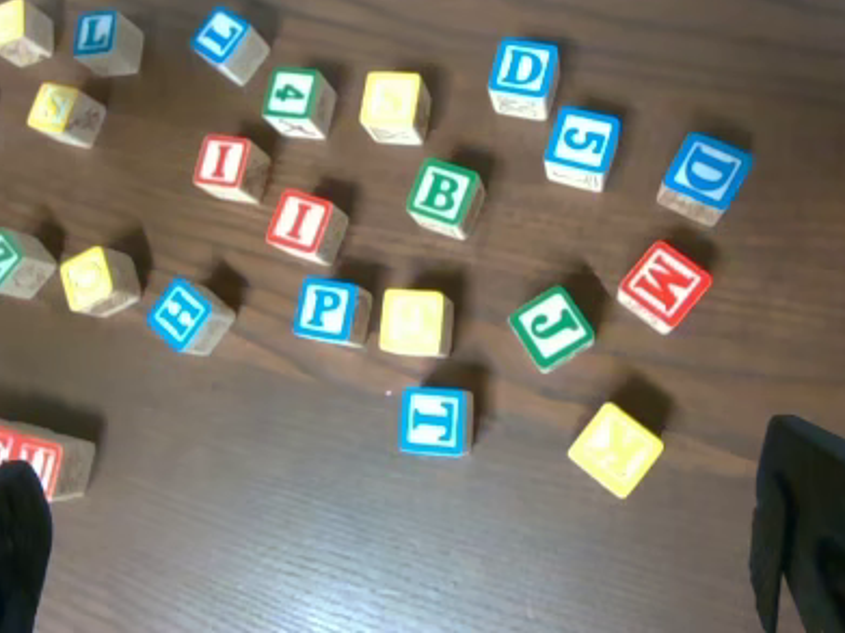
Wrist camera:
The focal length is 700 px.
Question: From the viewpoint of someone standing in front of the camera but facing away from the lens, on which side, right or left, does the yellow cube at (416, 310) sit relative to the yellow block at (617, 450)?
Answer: left

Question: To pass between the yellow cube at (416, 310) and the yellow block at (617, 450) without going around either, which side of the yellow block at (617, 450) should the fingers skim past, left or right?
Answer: left

